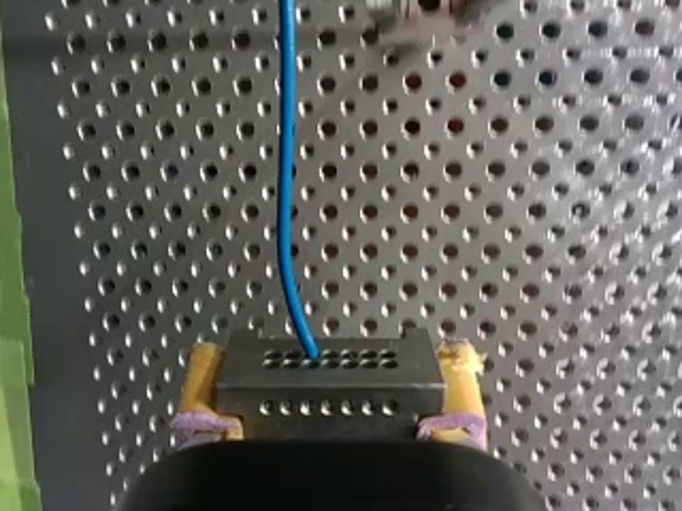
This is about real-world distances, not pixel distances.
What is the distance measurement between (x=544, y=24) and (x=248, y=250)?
172 millimetres

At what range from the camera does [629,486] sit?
334mm

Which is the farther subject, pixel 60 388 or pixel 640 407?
pixel 60 388

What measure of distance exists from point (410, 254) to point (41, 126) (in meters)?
0.191

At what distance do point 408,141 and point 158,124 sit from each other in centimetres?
11.9

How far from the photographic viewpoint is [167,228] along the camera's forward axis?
0.322 meters

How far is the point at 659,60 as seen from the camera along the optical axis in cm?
28.5

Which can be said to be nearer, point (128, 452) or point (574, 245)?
point (574, 245)

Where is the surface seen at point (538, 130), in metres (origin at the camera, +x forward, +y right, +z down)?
(0.300, 0.090, -0.057)

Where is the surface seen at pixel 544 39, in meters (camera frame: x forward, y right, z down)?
(0.286, 0.088, -0.094)

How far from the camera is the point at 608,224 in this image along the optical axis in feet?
0.998

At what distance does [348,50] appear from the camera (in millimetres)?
292

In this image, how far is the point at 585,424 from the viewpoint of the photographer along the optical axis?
0.329 meters

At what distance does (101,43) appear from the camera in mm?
300

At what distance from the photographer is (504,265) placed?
0.314 metres

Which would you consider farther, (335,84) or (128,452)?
(128,452)

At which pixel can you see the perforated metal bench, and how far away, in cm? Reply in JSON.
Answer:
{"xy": [561, 265], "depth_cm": 31.1}

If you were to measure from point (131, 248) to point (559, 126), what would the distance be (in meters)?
0.215

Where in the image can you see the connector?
(329, 388)
